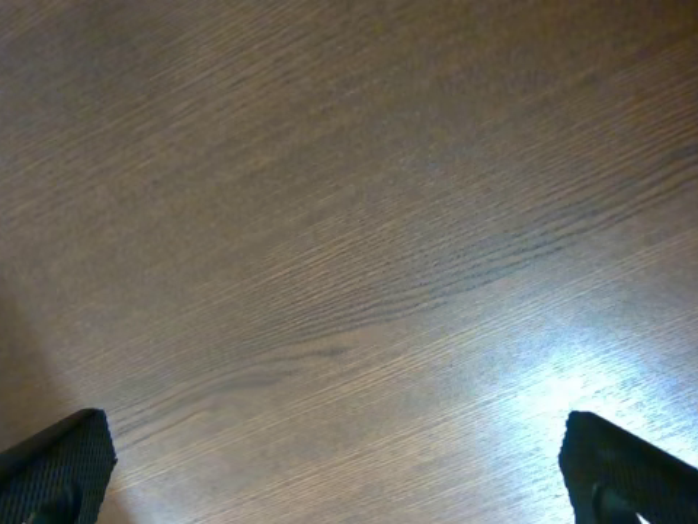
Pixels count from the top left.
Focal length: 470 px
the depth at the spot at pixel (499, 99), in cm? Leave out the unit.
29.4
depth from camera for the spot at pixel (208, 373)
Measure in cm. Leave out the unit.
32.1
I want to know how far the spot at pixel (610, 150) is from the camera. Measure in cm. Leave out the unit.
29.8
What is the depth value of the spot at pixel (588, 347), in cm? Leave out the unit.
31.7
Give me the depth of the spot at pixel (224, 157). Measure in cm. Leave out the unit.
29.9
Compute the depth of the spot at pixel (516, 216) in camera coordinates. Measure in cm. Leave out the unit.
30.4
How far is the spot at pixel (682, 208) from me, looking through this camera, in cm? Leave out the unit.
30.3
